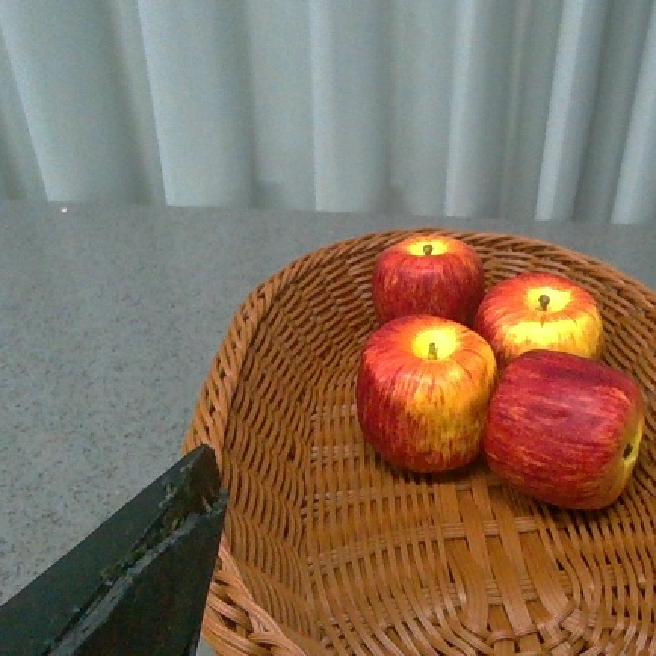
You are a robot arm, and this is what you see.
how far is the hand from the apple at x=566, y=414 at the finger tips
Approx. 0.152 metres
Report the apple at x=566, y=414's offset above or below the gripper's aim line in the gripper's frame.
Down: 0.084 metres
